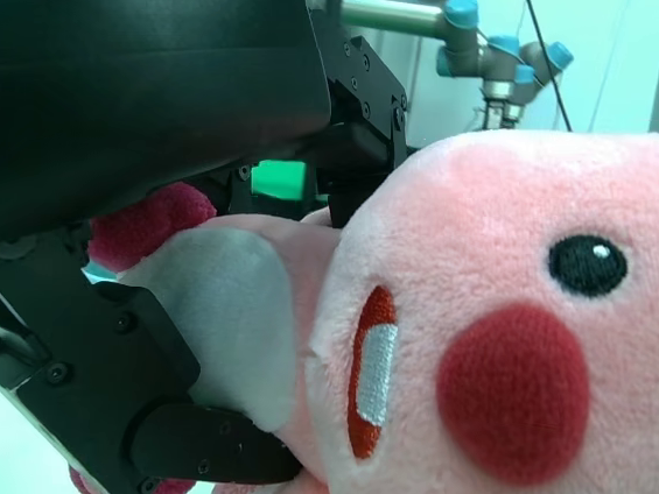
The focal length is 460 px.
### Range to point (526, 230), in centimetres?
That's 6.9 centimetres.

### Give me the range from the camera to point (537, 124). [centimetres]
Approximately 185.4 centimetres.

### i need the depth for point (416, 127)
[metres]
Depth: 1.922 metres.

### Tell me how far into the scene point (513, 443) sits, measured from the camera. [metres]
Around 0.064 metres.

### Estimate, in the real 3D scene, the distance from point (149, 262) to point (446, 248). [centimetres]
Roughly 6.7 centimetres.

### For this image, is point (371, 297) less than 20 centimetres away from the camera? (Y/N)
Y

